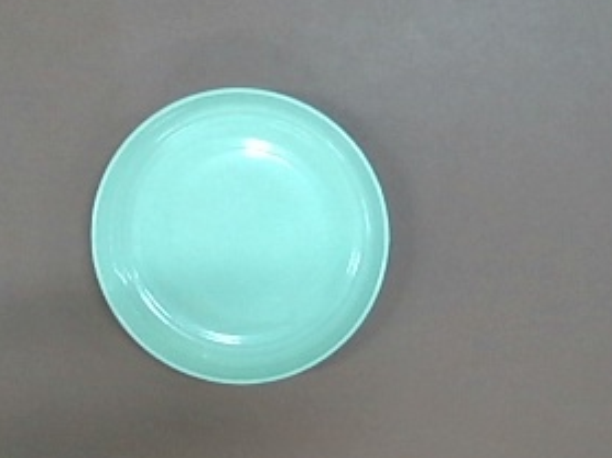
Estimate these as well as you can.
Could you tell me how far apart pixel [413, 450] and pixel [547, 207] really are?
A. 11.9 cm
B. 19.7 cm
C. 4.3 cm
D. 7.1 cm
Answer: B.
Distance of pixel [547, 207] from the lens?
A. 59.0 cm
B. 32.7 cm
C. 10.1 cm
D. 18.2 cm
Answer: A.
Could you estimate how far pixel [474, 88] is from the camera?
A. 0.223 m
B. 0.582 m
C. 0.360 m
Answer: B.
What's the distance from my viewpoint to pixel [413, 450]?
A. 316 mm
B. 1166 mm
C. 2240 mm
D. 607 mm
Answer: D.
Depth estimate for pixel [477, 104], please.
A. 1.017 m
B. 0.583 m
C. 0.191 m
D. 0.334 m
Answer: B.
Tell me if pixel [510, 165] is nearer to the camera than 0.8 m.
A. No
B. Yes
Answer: B.
